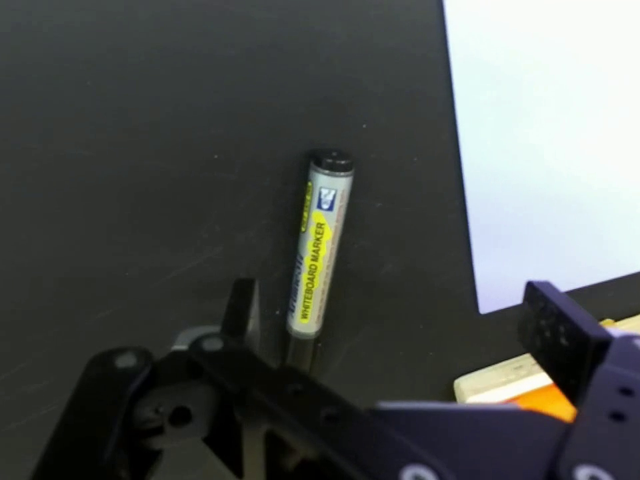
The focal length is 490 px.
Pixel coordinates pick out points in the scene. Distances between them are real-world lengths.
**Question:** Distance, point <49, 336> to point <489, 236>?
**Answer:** 22.7 cm

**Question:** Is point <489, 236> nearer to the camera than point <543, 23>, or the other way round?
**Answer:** point <543, 23>

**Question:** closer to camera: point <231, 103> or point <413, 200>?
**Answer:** point <231, 103>

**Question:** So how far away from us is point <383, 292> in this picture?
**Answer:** 25.7 cm

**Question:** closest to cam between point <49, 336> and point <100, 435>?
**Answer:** point <100, 435>

